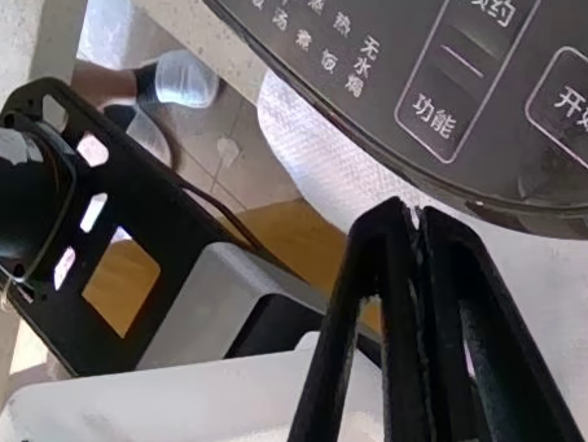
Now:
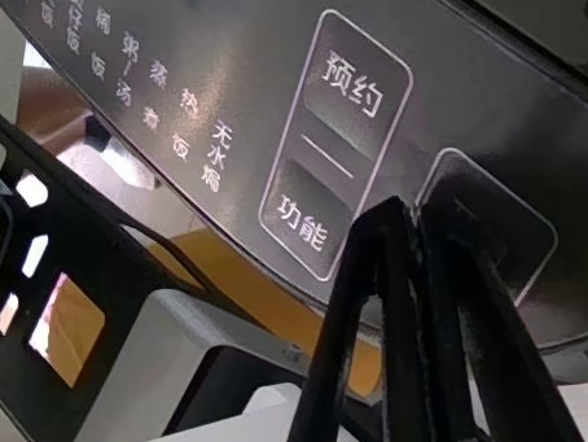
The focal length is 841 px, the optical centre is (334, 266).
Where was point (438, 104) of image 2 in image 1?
[560, 13]
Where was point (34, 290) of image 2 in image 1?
[90, 245]
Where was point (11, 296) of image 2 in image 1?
[68, 249]
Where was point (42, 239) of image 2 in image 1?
[101, 196]
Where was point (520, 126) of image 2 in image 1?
out of view
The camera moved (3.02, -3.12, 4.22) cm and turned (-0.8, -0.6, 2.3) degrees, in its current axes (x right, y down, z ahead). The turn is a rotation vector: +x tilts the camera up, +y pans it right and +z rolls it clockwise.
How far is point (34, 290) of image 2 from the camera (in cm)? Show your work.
Match in image 1: (90, 245)
Lens distortion: small
Without the rotation = (90, 245) rotated by (0.8, 0.6, -2.3) degrees = (99, 243)
Parallax in x = 99 − 34 = 65 px
Pixels from centre = 99 − 334 = -235 px
Depth = (focal length × move right − pixels from centre × move ahead) / parallax = (841 × 3.02 − (-235) × 4.22) / 65 = (2539.82 − (-991.7)) / 65 = 3531.52 / 65 = 54.3 cm
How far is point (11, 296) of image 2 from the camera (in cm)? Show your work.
Match in image 1: (68, 249)
Lens distortion: small
Without the rotation = (68, 249) rotated by (0.8, 0.6, -2.3) degrees = (77, 248)
Parallax in x = 77 − 11 = 66 px
Pixels from centre = 77 − 334 = -257 px
Depth = (focal length × move right − pixels from centre × move ahead) / parallax = (841 × 3.02 − (-257) × 4.22) / 66 = (2539.82 − (-1084.54)) / 66 = 3624.36 / 66 = 54.9 cm
